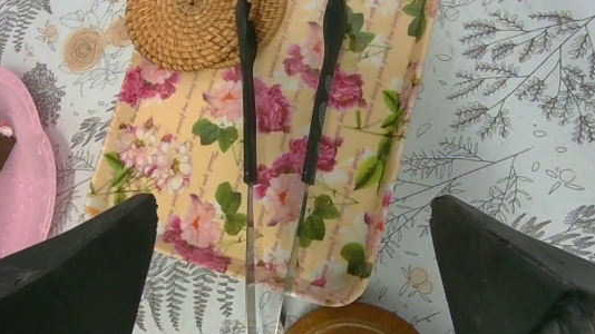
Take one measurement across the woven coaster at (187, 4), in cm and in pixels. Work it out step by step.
Actual span ≈ 12.4 cm
Endpoints: (127, 4), (285, 4)
Span in the image = 285 - 127 = 158 px
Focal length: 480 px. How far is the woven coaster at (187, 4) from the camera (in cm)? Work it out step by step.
Distance from the camera = focal length × actual span / span in the image = 480 × 12.4 / 158 = 37.7 cm
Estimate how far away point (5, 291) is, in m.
0.076
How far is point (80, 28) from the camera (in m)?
0.410
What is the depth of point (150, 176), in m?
0.356
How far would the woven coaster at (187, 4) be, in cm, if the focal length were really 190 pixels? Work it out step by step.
Distance from the camera = focal length × actual span / span in the image = 190 × 12.4 / 158 = 14.9 cm
